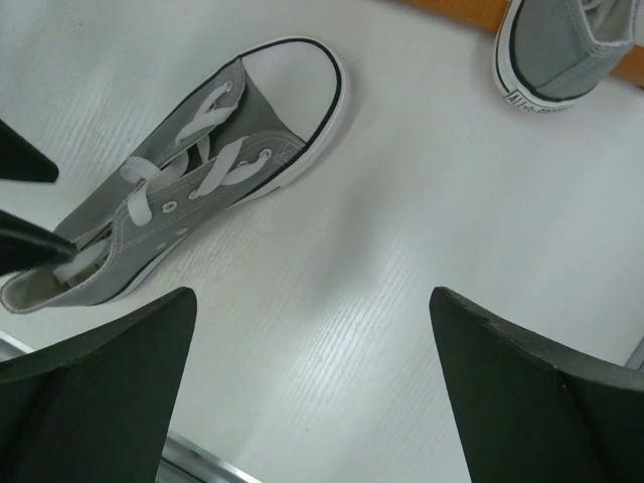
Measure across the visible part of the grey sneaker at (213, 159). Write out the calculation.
Physical size ≈ 24.6 cm
Edges: (27, 312), (337, 58)
Size in the image = √((337 - 27)² + (312 - 58)²) = 401 px
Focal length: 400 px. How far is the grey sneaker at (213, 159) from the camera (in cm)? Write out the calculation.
Distance from the camera = focal length × physical size / size in the image = 400 × 24.6 / 401 = 24.5 cm
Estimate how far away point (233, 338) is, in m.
0.302
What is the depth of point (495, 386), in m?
0.097
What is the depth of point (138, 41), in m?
0.287
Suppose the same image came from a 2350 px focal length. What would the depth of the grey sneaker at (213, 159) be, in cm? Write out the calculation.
Distance from the camera = focal length × physical size / size in the image = 2350 × 24.6 / 401 = 144.2 cm
